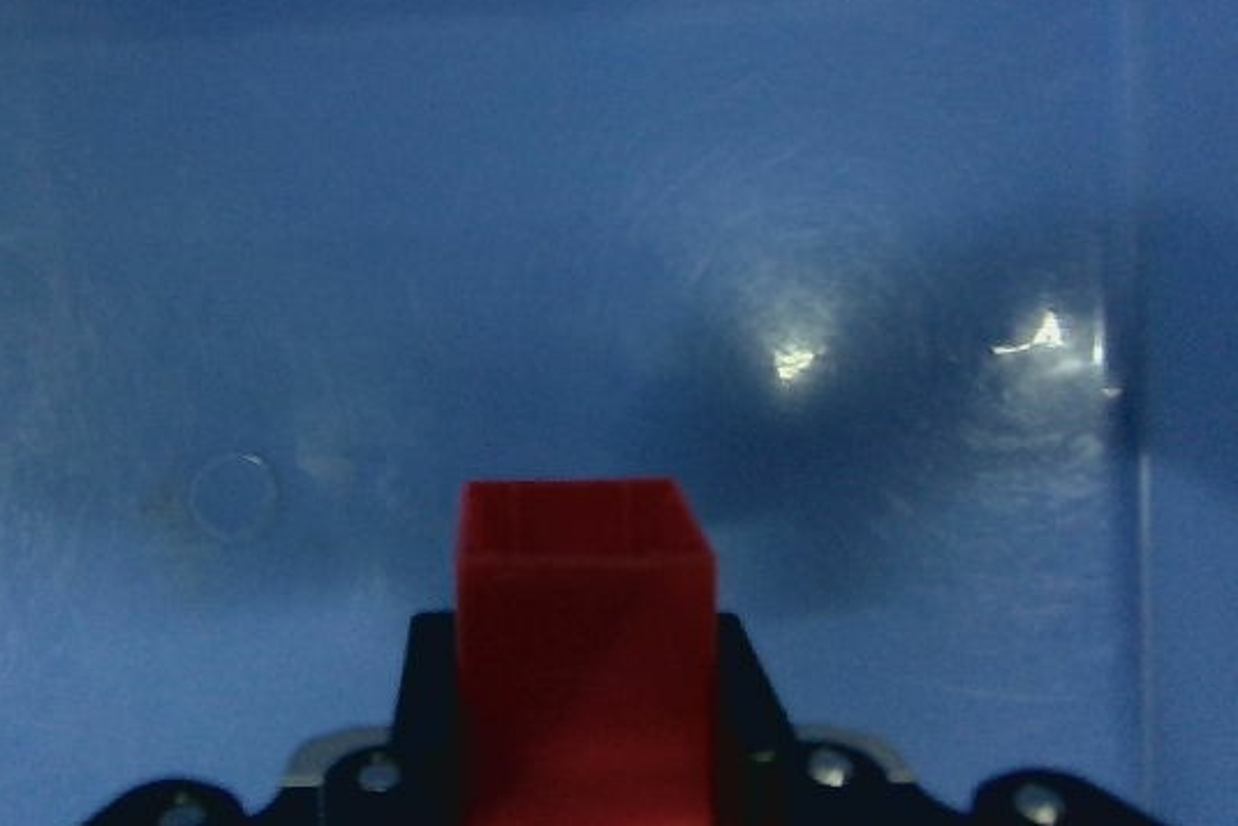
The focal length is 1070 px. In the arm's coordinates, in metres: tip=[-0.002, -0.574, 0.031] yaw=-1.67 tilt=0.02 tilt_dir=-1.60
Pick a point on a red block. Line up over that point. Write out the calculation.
Red block: pixel (586, 628)
Where the gripper would land: (586, 668)
Error right in the picture ~ -0.003 m
Error up in the picture ~ 0.019 m
Picture right, in the arm's axes = (cos(yaw), sin(yaw)) = (cos(-1.67), sin(-1.67)) = (-0.099, -0.995)
Picture up, in the arm's axes = (-sin(yaw), cos(yaw)) = (0.995, -0.099)
Move = error right * picture right + error up * picture up = -0.003 * (-0.099, -0.995) + 0.019 * (0.995, -0.099) = (0.019, 0.001) m
Target = tip + move = (-0.002, -0.574) + (0.019, 0.001) = (0.017, -0.573) m
Distance to move = sqrt(0.019**2 + 0.001**2) = 0.019 m
Already lined up (within 0.02 m)? 0.019 < 0.02, so yes
